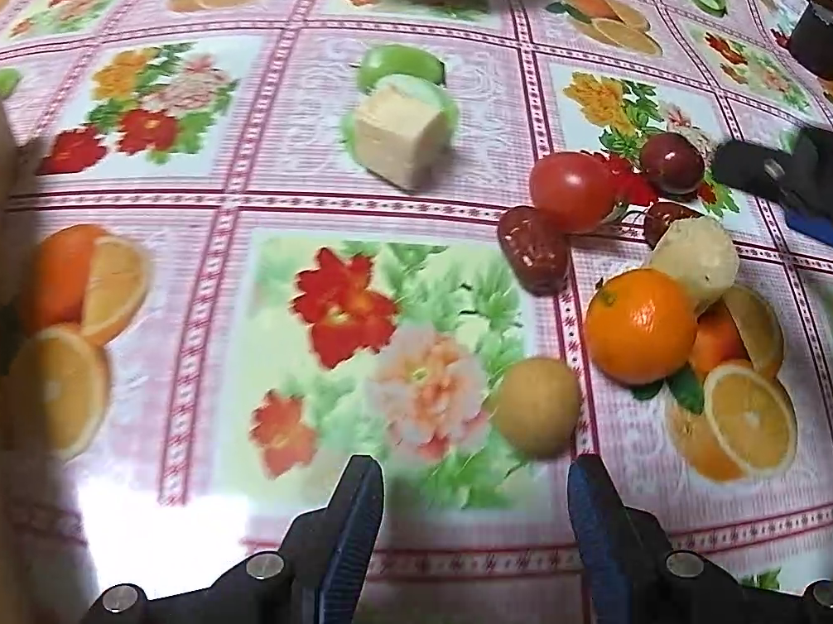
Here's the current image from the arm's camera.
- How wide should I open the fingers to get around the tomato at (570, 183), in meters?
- 0.031 meters
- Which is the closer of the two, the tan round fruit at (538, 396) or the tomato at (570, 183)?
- the tan round fruit
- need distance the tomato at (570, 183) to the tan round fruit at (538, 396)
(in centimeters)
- 7.8 centimeters
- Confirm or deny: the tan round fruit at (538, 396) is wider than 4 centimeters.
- no
